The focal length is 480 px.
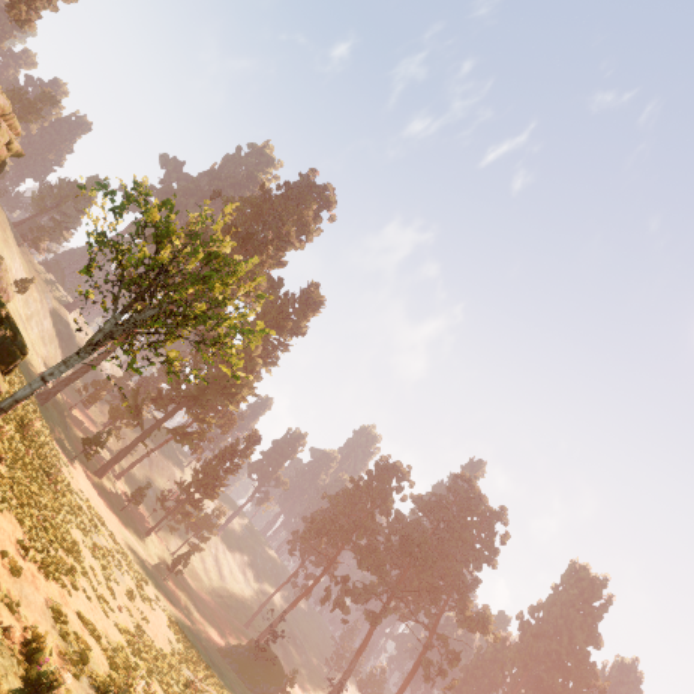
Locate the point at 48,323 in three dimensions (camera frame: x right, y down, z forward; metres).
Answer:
(-45.11, -3.85, 68.65)

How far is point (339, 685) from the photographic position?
58.3m

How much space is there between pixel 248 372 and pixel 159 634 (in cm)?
2985

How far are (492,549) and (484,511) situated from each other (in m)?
4.87

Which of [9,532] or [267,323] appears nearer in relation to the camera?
[9,532]

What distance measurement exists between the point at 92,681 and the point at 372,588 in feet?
183

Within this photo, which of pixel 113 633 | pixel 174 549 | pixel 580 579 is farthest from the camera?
pixel 580 579

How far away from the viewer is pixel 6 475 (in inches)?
578

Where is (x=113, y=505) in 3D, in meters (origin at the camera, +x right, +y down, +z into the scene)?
(-22.96, 15.13, 46.73)

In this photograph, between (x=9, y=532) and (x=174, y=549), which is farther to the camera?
(x=174, y=549)

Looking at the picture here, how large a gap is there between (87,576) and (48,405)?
26710 mm

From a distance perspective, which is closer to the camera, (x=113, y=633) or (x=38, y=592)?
(x=38, y=592)

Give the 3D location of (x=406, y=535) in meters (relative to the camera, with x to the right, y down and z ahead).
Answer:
(7.20, 23.66, 65.25)

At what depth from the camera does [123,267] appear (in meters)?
15.4

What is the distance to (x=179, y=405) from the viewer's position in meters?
52.1

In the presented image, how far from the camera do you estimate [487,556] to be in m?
70.9

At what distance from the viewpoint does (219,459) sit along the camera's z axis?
186ft

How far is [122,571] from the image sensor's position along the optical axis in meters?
28.2

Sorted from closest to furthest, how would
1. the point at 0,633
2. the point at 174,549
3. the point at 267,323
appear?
the point at 0,633, the point at 267,323, the point at 174,549

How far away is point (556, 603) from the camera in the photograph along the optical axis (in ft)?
261

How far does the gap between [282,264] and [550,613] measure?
65.8 m

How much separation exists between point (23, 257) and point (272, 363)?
44.8 metres

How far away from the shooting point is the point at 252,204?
5803cm
